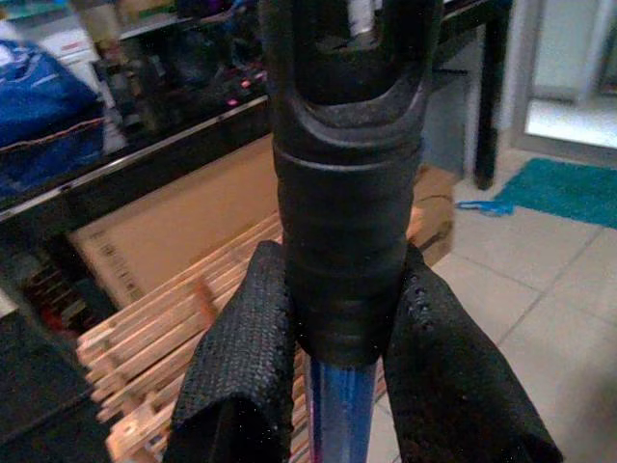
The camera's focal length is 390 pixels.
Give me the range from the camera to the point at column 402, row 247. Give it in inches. 3in
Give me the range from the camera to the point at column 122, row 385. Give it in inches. 22in
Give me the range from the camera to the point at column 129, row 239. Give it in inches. 27in
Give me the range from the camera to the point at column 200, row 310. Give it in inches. 23in
